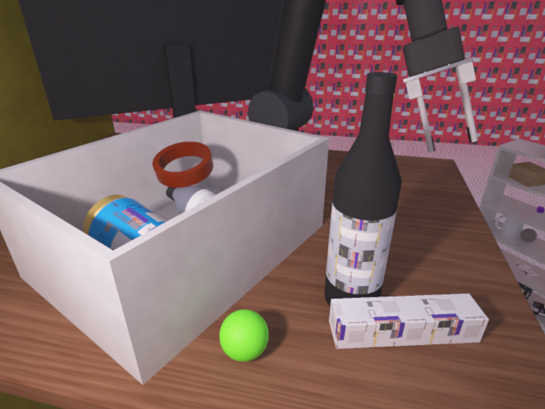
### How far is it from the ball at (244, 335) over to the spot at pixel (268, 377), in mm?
roughly 58 millimetres

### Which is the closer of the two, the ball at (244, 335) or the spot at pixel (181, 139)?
the ball at (244, 335)

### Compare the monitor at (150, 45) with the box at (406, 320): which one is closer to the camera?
the box

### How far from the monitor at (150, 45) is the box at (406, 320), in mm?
roughly 785 millimetres

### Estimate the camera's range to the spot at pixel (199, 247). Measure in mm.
roughly 408 millimetres

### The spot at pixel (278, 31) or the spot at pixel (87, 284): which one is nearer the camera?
the spot at pixel (87, 284)

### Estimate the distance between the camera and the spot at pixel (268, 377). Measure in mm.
roughly 406 millimetres

